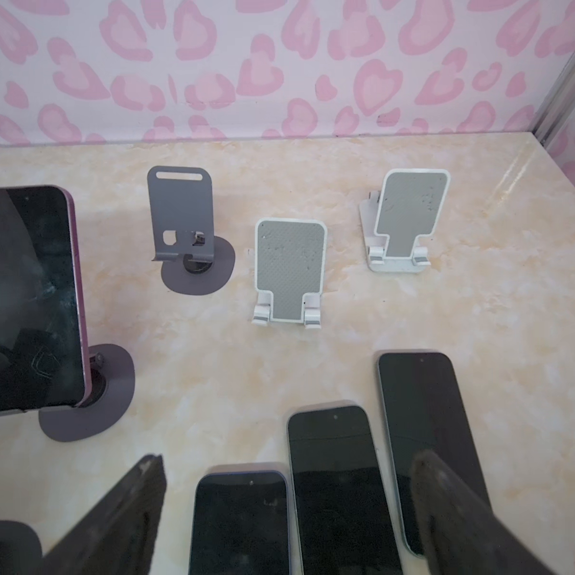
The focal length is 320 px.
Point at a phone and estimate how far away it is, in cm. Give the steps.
Location: (348, 542)
Opposite edges: (294, 500), (383, 488)
Apparent size = √((383 − 294)² + (500 − 488)²) = 90 px
Real size ≈ 7.0 cm
Distance from the camera = focal length × real size ÷ apparent size = 320 × 7.0 ÷ 90 = 24.9 cm
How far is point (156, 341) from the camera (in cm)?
32.4
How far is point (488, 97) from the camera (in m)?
0.513
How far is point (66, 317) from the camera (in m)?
0.227
